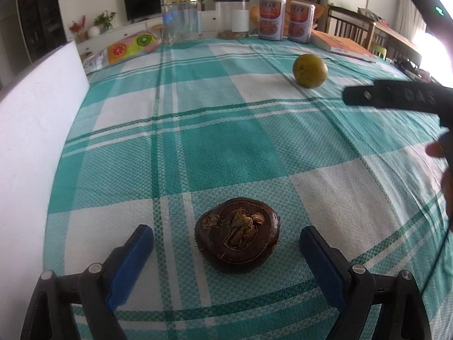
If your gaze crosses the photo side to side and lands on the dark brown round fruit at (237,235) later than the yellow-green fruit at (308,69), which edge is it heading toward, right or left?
left
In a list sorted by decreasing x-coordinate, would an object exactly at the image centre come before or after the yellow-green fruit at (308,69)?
after
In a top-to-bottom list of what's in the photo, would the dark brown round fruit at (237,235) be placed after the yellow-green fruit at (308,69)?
yes
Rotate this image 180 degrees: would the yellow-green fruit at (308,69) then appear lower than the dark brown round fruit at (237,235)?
yes
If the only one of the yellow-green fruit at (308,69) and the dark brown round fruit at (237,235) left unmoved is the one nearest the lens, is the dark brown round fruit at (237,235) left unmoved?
yes
